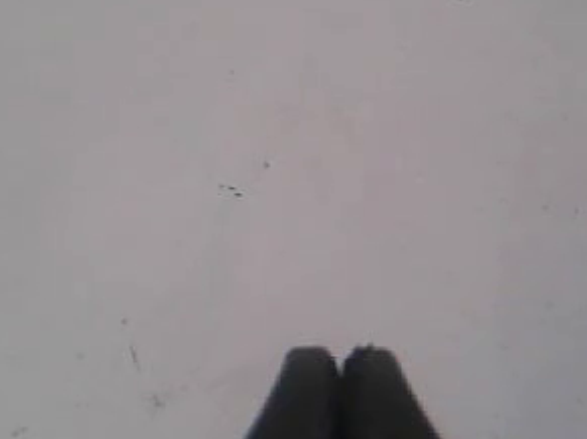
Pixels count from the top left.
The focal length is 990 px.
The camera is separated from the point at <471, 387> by 26.0 centimetres.
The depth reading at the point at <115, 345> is 27.5 centimetres.
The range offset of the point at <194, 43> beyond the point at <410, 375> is 10.5 centimetres.
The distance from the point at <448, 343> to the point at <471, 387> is 1.5 centimetres.
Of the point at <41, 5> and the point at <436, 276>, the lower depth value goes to the point at <436, 276>.
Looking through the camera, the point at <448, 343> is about 27.0 centimetres away.
